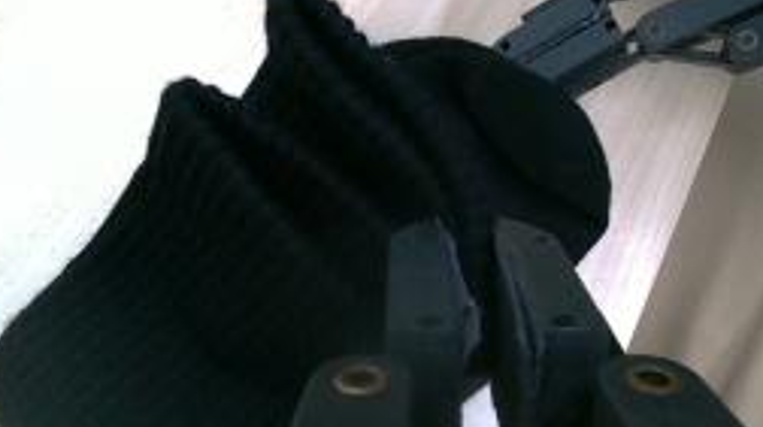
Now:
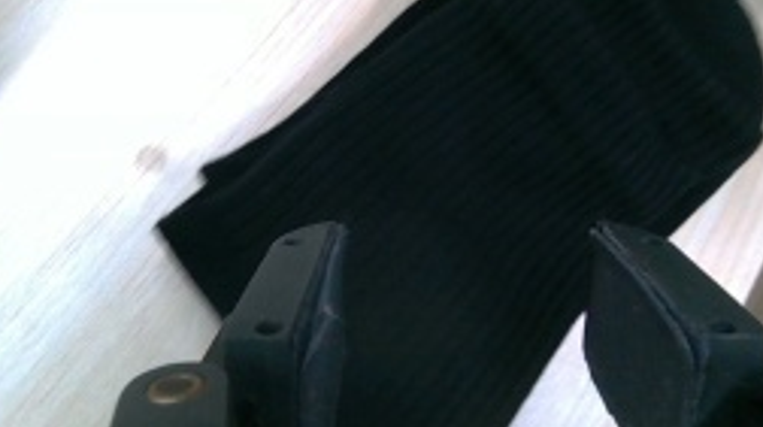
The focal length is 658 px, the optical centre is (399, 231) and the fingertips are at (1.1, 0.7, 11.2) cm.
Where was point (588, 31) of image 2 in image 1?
[445, 138]
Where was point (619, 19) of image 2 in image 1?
[468, 125]
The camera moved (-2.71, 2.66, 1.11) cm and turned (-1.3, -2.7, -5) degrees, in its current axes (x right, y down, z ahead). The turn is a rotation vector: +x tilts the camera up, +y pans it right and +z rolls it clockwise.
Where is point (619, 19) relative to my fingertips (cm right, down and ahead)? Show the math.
Match in image 1: (468, 125)
Lens distortion: small
Without the rotation = (468, 125) rotated by (1.3, 2.7, 5) degrees = (510, 117)
Shift in x = 510 − 619 = -109 px
Pixels from centre = 510 − 399 = 111 px
Depth = (focal length × move right − pixels from centre × move ahead) ÷ shift = (658 × (-2.71) − 111 × 1.11) ÷ (-109) = (-1783.18 − 123.21) ÷ (-109) = -1906.39 ÷ (-109) = 17.5 cm
Right of the camera = (x − centre x) × depth ÷ focal length = (619 − 399) × 17.5 ÷ 658 = 5.9 cm
Down from the camera = (y − centre y) × depth ÷ focal length = (19 − 231) × 17.5 ÷ 658 = -5.6 cm
Offset = (right, down, depth) − fingertips = (5.9, -5.6, 17.5) − (1.1, 0.7, 11.2) = (4.8, -6.3, 6.3) cm
Is that point where the fingertips would close? no
